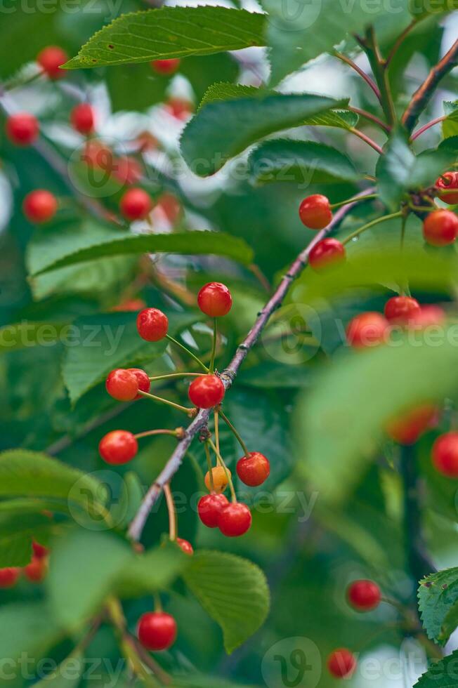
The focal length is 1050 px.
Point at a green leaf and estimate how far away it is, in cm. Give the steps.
Pixel: (171, 36)
Endpoints: (64, 65), (264, 22)
Size in the image = sqrt((264 - 64)^2 + (65 - 22)^2) = 205 px
Real size: about 8.8 cm
Depth = focal length * real size / size in the image = 1050 * 8.8 / 205 = 45.1 cm
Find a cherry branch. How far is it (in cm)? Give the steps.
Pixel: (230, 373)
Endpoints: (128, 533), (370, 188)
Size in the image = sqrt((370 - 128)^2 + (533 - 188)^2) = 421 px
Real size: about 17.5 cm
Depth = focal length * real size / size in the image = 1050 * 17.5 / 421 = 43.6 cm
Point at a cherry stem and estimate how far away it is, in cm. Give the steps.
Pixel: (371, 225)
Endpoints: (342, 241), (400, 210)
Size in the image = sqrt((400 - 342)^2 + (241 - 210)^2) = 66 px
Real size: about 3.0 cm
Depth = focal length * real size / size in the image = 1050 * 3.0 / 66 = 47.7 cm
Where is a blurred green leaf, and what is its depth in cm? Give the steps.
Pixel: (230, 593)
Endpoints: (201, 550), (254, 632)
Size in the image = sqrt((254 - 201)^2 + (632 - 550)^2) = 98 px
Real size: about 3.9 cm
Depth = focal length * real size / size in the image = 1050 * 3.9 / 98 = 41.8 cm
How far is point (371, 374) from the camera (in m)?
0.29
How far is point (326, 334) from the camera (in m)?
0.56
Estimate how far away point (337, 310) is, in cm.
56.8
